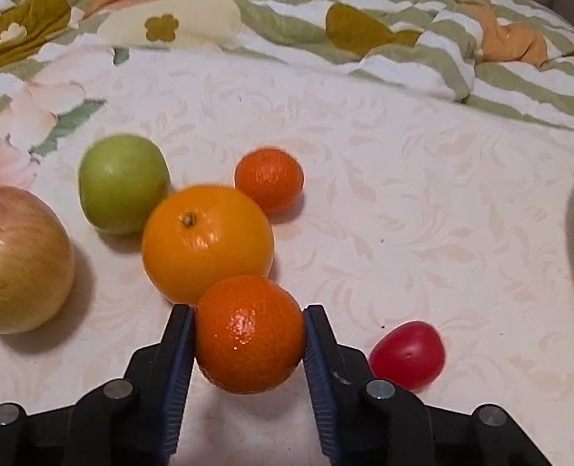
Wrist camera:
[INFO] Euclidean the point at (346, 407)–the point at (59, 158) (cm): 25
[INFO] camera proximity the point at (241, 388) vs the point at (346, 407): point at (346, 407)
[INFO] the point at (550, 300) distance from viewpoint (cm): 18
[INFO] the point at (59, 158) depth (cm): 23
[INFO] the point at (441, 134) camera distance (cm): 25
